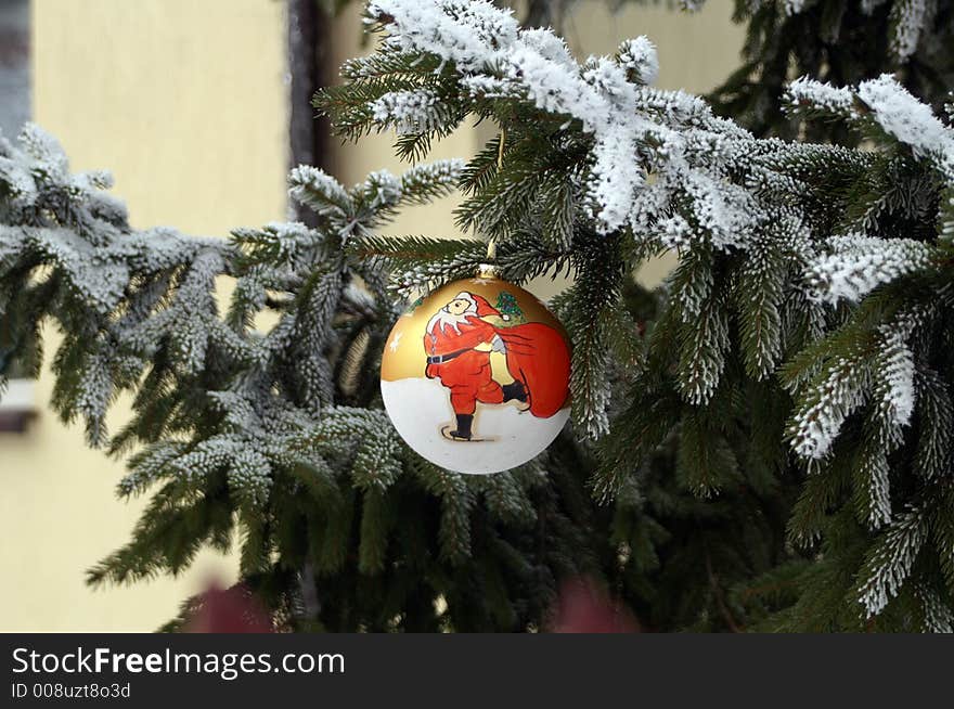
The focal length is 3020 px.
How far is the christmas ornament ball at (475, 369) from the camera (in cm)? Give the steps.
Edge pixels: (481, 264), (480, 474)
Physical size ~ 9.8 cm
Size in pixels = sqrt((481 - 480)**2 + (474 - 264)**2) = 210 px
Depth = focal length * physical size / size in pixels = 3020 * 9.8 / 210 = 140.9 cm
